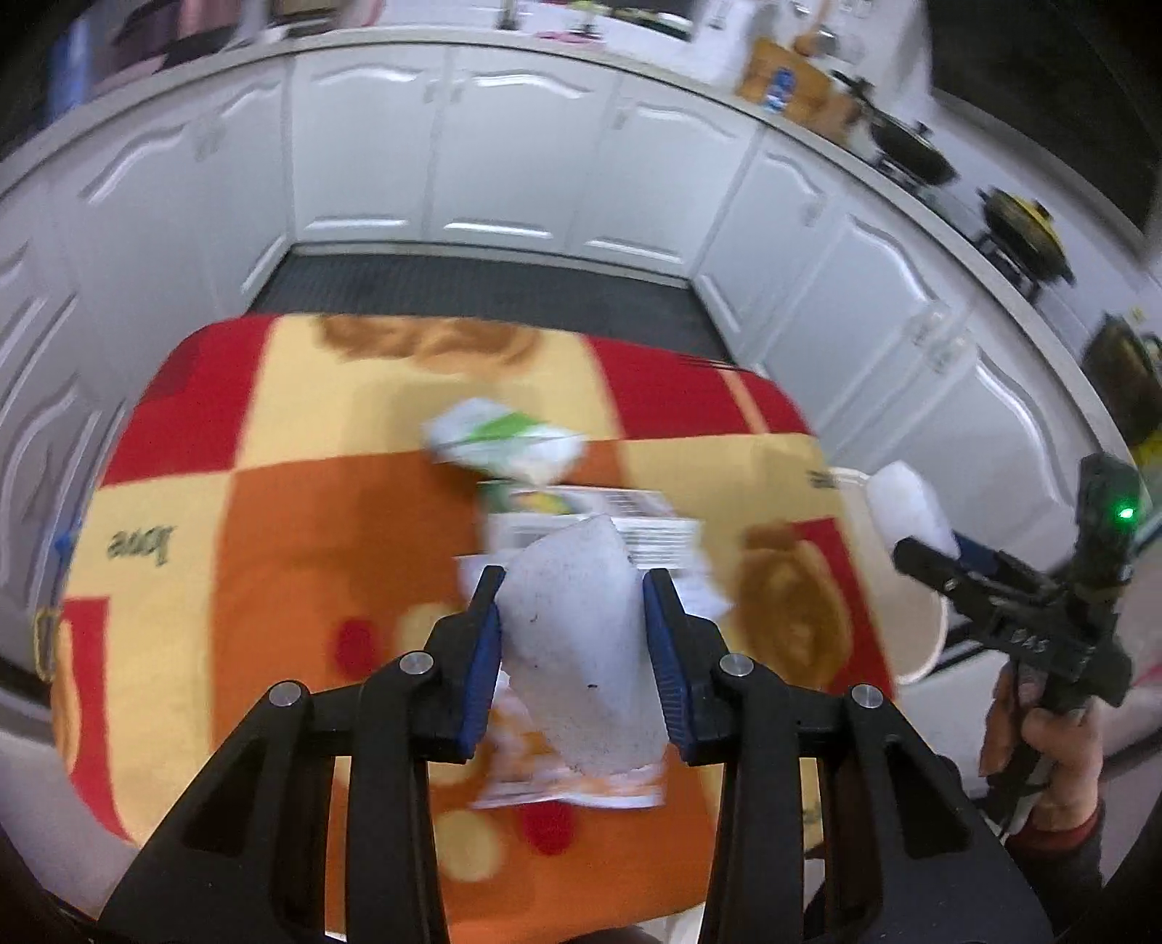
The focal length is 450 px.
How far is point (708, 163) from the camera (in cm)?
108.4
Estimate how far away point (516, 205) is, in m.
1.17
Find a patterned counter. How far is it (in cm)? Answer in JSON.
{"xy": [291, 545], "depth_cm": 20.6}
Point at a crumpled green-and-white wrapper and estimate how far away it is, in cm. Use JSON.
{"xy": [509, 444], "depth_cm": 23.9}
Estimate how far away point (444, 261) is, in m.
1.26
